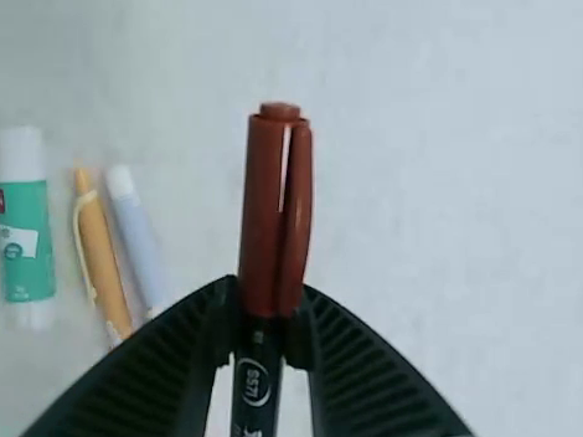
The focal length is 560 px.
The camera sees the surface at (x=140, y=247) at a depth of 24 cm.
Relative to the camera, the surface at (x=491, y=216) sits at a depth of 27 cm.
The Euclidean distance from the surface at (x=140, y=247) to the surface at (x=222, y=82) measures 8 cm.
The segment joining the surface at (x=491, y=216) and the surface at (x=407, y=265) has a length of 4 cm.
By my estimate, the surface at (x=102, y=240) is 24 cm from the camera.
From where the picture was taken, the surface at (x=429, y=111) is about 25 cm away.
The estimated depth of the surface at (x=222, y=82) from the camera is 24 cm.
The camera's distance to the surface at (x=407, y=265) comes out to 27 cm.
